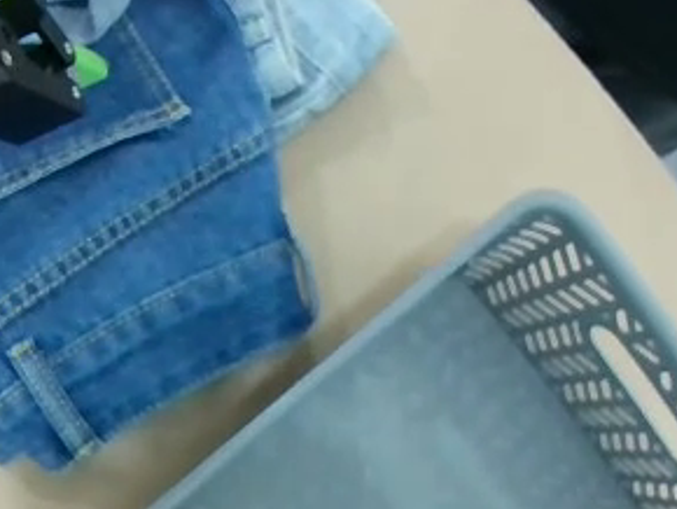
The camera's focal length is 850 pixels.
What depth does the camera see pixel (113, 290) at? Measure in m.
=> 0.360 m or so.
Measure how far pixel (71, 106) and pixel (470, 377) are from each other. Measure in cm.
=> 25.3 cm or so.
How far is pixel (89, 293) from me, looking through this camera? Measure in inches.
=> Looks like 14.1 in.
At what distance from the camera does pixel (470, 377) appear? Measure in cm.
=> Roughly 42.9 cm from the viewpoint.
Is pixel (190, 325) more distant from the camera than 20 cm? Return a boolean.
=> true
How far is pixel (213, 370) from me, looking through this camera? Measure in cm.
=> 36.6 cm or so.
